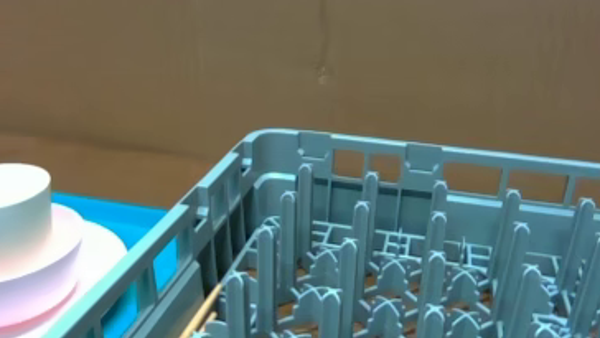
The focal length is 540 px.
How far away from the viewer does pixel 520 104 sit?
549 millimetres

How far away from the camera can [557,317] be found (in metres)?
0.390

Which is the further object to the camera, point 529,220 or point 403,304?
point 529,220

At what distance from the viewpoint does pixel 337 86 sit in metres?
0.601

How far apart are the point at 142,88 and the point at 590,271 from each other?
538 millimetres

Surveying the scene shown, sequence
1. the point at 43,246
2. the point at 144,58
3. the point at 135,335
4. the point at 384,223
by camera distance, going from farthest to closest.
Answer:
the point at 144,58 > the point at 384,223 > the point at 43,246 > the point at 135,335

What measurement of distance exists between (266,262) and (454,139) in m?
0.313

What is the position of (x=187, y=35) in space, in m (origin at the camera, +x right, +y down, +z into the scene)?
(-0.131, -0.155, 0.633)

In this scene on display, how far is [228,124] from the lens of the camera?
661mm

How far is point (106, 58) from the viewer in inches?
26.72

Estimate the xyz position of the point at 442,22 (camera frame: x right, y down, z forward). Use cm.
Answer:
(14.4, -14.7, 54.3)

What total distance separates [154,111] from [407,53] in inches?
12.80

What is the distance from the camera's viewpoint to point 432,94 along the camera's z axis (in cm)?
57.3

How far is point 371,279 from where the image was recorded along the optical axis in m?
0.438

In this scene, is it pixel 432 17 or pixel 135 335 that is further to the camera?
pixel 432 17

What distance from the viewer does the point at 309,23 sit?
1.917ft

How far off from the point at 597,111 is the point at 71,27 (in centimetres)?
61.1
